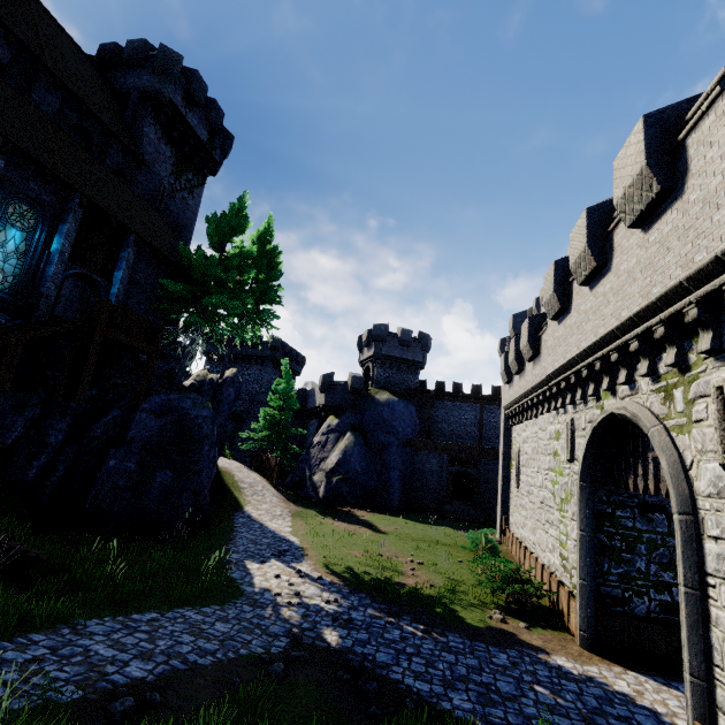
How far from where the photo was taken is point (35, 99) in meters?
16.8

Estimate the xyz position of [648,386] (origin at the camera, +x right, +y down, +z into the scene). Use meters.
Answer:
(6.57, 0.55, 8.44)

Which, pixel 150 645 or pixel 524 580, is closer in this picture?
pixel 150 645

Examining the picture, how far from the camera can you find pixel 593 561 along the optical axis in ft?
35.7

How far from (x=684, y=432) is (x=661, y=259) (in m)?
3.45

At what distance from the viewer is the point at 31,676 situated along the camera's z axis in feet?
18.0

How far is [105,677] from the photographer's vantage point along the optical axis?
5.85 meters

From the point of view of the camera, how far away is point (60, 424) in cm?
1431

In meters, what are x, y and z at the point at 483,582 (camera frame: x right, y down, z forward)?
(4.28, 7.78, 12.97)

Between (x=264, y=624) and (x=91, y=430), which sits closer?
(x=264, y=624)

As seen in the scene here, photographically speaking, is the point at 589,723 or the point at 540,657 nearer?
the point at 589,723

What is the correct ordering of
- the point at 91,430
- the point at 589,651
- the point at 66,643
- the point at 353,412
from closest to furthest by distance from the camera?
the point at 66,643
the point at 589,651
the point at 91,430
the point at 353,412

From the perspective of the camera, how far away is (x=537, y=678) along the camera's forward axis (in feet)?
28.6

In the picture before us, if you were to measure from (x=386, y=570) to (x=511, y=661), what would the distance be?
653 centimetres

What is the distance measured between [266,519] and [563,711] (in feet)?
54.9

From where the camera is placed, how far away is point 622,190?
8.21 m

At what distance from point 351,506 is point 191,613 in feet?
65.8

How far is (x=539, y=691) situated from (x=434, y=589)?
5.65 meters

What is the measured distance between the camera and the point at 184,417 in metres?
16.9

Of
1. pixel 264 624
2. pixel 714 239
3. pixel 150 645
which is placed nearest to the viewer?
pixel 714 239

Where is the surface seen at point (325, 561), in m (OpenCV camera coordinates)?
(-1.56, 8.30, 15.38)

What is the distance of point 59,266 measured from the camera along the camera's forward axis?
50.0 ft

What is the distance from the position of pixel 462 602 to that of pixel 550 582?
11.8ft
